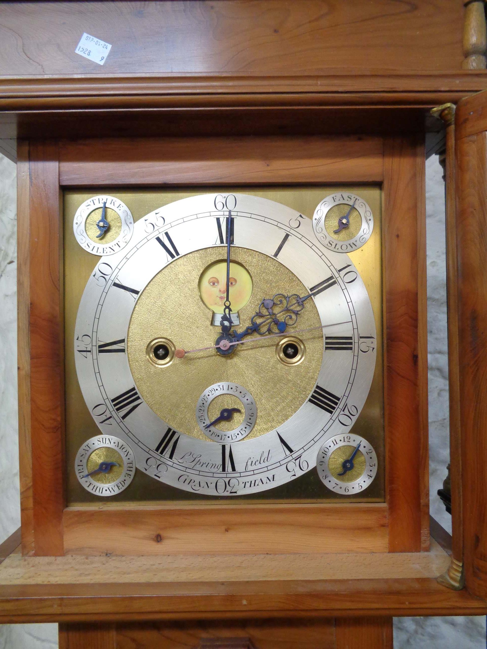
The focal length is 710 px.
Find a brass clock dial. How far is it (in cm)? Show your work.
Pixel: (199, 352)
Endpoints: (163, 207), (285, 482)
Span in pixels = √((285 - 163)² + (482 - 207)²) = 301 px
Physical span ≈ 26.5 cm
Distance = focal length × physical span / span in pixels = 710 × 26.5 / 301 = 62.5 cm
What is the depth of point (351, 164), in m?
0.620
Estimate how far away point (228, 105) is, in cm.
56.4
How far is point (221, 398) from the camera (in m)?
0.623
